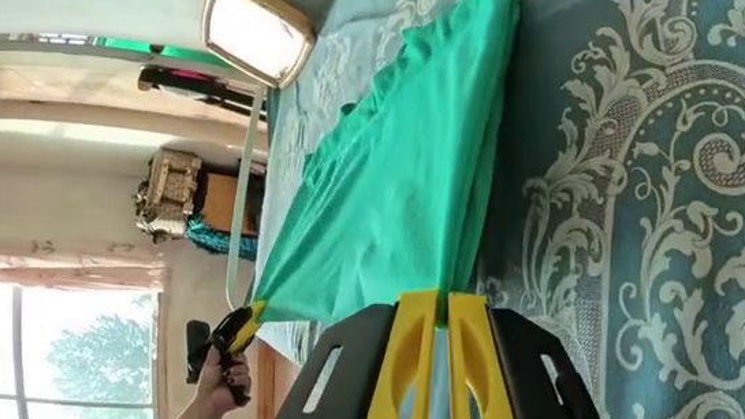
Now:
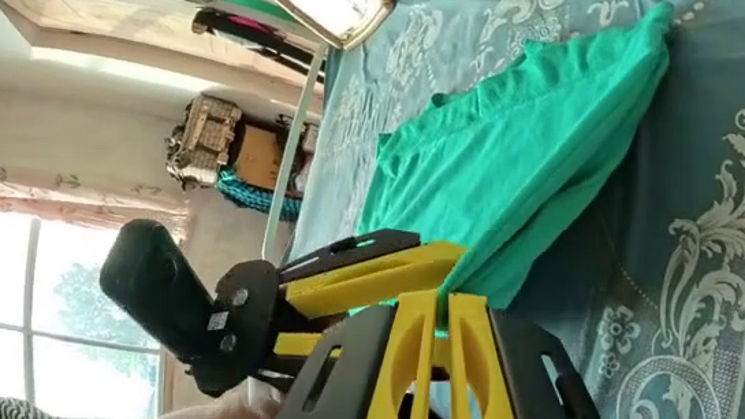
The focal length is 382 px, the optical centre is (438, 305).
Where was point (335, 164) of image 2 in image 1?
[280, 197]
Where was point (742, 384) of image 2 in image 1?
[606, 331]
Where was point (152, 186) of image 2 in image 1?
[125, 244]
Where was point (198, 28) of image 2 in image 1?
[144, 85]
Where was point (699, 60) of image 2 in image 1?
[540, 22]
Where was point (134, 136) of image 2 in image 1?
[102, 196]
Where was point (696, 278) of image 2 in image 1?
[550, 233]
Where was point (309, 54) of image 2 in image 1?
[250, 96]
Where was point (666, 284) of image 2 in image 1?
[525, 245]
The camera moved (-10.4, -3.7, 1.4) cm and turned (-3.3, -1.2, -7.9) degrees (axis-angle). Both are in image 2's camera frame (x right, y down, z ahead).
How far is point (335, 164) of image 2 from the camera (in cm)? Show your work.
In image 1: (280, 197)
Lens distortion: too large to triangulate
Depth by eye: about 107.9 cm
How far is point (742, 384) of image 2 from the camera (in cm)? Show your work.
In image 1: (606, 331)
Lens distortion: too large to triangulate
Depth by eye: about 21.5 cm
